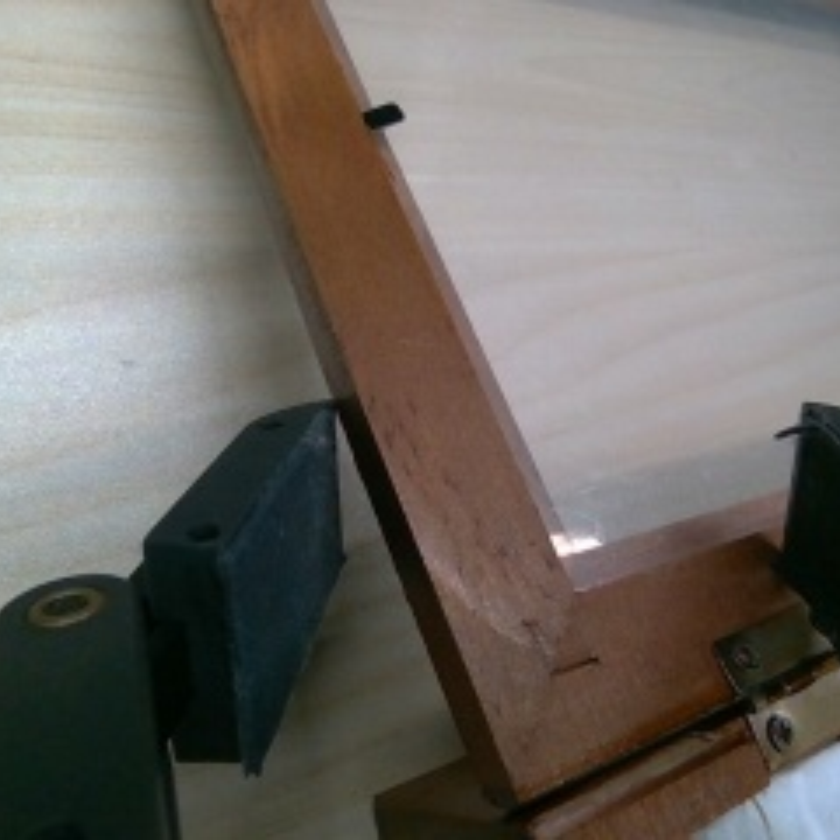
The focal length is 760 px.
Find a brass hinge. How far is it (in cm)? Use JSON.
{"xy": [778, 659], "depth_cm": 9.4}
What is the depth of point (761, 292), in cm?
20.2
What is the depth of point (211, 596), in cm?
6.5
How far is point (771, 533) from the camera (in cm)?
9.3
